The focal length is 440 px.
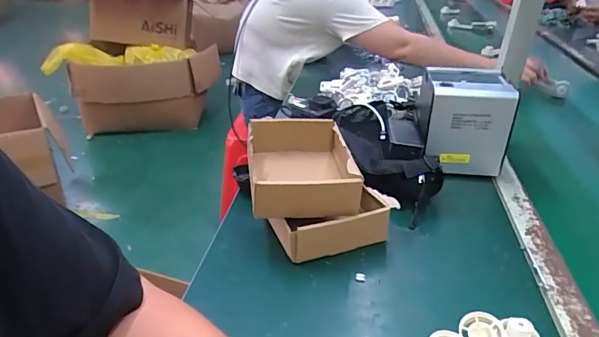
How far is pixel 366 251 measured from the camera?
1.833 ft

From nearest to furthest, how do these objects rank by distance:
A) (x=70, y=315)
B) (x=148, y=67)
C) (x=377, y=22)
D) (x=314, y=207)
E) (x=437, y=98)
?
(x=70, y=315) → (x=314, y=207) → (x=437, y=98) → (x=377, y=22) → (x=148, y=67)

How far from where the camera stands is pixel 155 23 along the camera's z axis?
2270 mm

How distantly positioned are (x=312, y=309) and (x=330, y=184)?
0.467 feet

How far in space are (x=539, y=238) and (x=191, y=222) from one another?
1.745 m

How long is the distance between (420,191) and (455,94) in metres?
0.172

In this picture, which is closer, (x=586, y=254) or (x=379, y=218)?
(x=379, y=218)

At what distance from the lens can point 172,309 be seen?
0.378 m

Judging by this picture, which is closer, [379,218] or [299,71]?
[379,218]

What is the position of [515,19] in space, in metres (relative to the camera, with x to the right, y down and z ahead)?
(0.360, -0.249, 0.727)

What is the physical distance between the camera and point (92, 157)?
221.8 cm

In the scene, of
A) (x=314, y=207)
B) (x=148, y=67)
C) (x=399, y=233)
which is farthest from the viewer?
(x=148, y=67)

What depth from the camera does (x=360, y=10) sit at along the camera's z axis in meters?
1.160

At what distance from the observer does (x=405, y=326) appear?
44.5 centimetres

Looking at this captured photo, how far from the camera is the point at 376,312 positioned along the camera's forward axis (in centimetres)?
47.4

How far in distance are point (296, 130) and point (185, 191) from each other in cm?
163.7

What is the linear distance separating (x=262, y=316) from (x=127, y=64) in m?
2.036

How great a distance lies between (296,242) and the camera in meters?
0.522

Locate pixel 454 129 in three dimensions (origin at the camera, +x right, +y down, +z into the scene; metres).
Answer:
(0.243, -0.061, 0.684)

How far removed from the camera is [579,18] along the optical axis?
2.165m

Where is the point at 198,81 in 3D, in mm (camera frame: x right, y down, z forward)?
(-552, -478, 2391)

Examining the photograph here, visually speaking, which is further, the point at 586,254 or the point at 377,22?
the point at 377,22

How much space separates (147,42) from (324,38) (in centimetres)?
140.0
